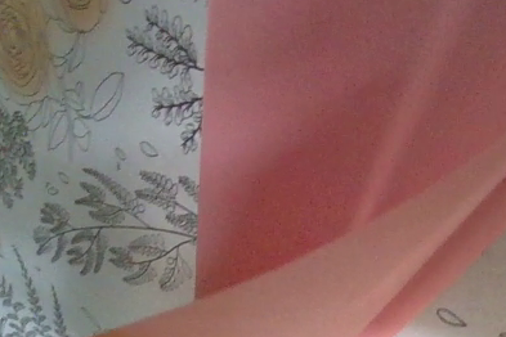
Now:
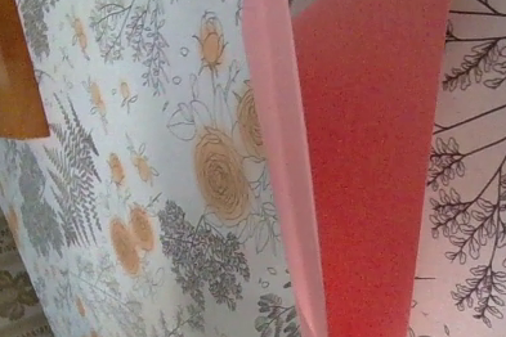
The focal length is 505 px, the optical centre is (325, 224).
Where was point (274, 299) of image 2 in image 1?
[61, 212]
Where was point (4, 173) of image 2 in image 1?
out of view
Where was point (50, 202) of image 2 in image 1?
out of view
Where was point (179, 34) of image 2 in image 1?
out of view
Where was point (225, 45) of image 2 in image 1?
out of view
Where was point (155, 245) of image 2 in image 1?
out of view
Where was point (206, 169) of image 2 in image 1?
out of view
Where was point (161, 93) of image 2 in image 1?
out of view
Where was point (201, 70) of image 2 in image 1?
out of view
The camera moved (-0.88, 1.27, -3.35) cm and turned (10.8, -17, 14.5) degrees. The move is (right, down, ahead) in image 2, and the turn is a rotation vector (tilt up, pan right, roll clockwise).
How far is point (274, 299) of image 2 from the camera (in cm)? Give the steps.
Same point in image 1: (61, 212)
Lens distortion: small
With the camera's turn undone = (61, 212) rotated by (-10.8, 17, -14.5) degrees = (242, 348)
Disparity in y = 348 - 299 = 49 px
Pixels from centre = 348 - 224 = 124 px
Depth = (focal length · move down - pixels from centre · move ahead) / disparity = (505 · 1.27 - 124 · (-3.35)) / 49 = (641.35 - (-415.4)) / 49 = 1056.75 / 49 = 21.6 cm
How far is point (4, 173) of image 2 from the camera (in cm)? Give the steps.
Same point in image 1: out of view, so can't triangulate
Depth by eye ≈ 54.5 cm
